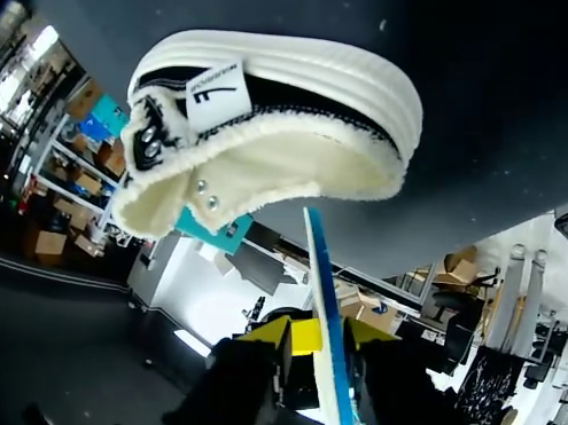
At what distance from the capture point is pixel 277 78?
0.100 meters

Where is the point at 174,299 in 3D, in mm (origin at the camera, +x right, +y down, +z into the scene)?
(-1859, 1406, 3549)

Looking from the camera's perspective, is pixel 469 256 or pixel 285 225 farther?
pixel 469 256

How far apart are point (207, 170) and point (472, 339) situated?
246.0cm

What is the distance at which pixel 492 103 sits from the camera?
7.0 cm

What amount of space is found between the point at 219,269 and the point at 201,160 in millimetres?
3579

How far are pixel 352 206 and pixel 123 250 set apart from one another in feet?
13.760

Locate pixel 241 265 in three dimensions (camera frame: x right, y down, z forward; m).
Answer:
(-0.604, 0.730, 3.292)

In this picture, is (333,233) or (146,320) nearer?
(333,233)

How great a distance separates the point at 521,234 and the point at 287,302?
278.2 centimetres

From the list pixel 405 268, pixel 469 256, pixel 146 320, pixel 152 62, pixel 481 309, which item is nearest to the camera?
pixel 152 62

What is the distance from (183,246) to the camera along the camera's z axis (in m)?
3.728

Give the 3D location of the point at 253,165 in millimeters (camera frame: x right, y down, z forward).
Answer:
(-22, -33, 169)

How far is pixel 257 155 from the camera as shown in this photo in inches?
6.68

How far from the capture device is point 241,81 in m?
0.102

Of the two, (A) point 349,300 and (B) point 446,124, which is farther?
(A) point 349,300

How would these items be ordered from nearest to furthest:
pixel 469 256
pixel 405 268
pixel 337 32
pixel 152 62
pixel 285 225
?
1. pixel 337 32
2. pixel 152 62
3. pixel 405 268
4. pixel 285 225
5. pixel 469 256

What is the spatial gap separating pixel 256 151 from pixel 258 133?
0.242 ft

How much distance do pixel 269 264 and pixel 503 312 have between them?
8.898 ft

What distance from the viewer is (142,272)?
3642 mm

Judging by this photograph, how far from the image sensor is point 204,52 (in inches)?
4.64

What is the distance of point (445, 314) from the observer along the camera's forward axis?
1.949 m

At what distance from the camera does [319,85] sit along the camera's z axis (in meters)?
0.093
